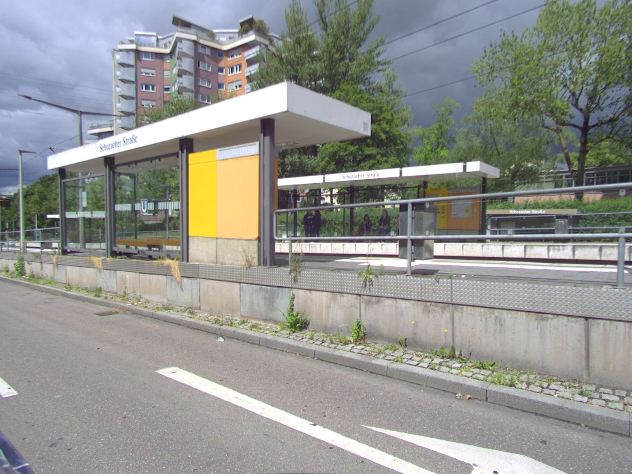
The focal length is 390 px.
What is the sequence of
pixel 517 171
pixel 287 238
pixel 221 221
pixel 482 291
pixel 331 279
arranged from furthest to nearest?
pixel 517 171 → pixel 221 221 → pixel 287 238 → pixel 331 279 → pixel 482 291

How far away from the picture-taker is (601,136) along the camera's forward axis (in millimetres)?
24893

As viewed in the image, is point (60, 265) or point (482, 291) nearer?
point (482, 291)

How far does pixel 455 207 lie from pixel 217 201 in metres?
10.8

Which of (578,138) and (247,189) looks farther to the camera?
(578,138)

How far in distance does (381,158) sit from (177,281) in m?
30.4

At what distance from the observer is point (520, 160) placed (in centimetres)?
3273

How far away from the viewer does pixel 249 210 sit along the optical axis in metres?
6.43

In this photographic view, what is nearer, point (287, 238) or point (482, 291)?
point (482, 291)

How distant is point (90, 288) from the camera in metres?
10.6

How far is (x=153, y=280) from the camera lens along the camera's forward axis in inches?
332

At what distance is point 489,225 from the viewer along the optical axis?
48.6 feet

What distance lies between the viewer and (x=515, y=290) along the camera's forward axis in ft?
12.8

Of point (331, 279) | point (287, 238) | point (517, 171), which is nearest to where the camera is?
point (331, 279)

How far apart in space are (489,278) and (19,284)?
49.4ft

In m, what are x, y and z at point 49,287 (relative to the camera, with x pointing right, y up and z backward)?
(-7.98, -1.48, -11.53)

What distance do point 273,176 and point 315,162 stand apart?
101ft

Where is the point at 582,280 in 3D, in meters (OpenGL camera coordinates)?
(2.48, -0.39, -3.78)

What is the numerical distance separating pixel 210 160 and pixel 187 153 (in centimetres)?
81

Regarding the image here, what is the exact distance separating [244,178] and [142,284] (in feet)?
13.4

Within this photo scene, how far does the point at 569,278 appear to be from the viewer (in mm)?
4141

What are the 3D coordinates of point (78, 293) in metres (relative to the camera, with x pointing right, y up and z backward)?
(-6.29, -1.45, -10.20)

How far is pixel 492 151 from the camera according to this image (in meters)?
34.8
